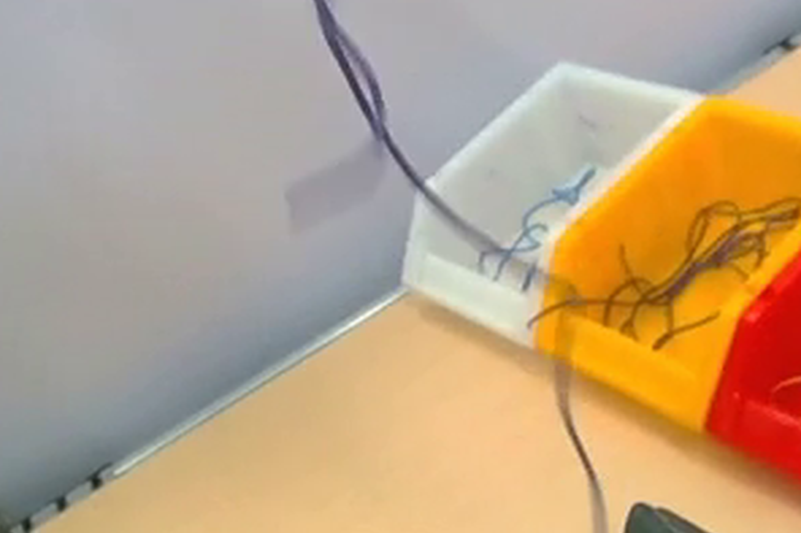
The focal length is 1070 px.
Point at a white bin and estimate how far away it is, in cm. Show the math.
Pixel: (539, 163)
Endpoints: (450, 309), (610, 74)
Apparent span = sqrt((610 - 450)^2 + (309 - 74)^2) = 284 px
Physical span: about 19.1 cm
Distance = focal length * physical span / apparent span = 1070 * 19.1 / 284 = 72.0 cm
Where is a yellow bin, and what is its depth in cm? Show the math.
Pixel: (658, 269)
Endpoints: (599, 380), (777, 115)
Apparent span = sqrt((777 - 599)^2 + (380 - 115)^2) = 319 px
Physical span: about 18.5 cm
Distance = focal length * physical span / apparent span = 1070 * 18.5 / 319 = 62.1 cm
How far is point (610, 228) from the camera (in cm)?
62.6
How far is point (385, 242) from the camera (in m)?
0.761
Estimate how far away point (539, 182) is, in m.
0.749
